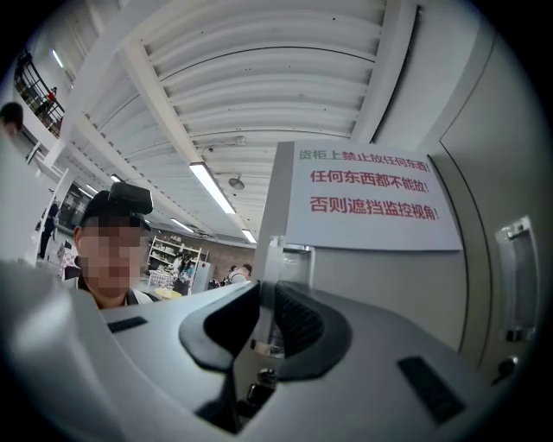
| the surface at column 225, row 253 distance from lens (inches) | 188.8 |
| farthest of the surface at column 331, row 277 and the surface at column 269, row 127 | surface at column 269, row 127 |
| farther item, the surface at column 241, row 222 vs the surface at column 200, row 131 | surface at column 241, row 222 |
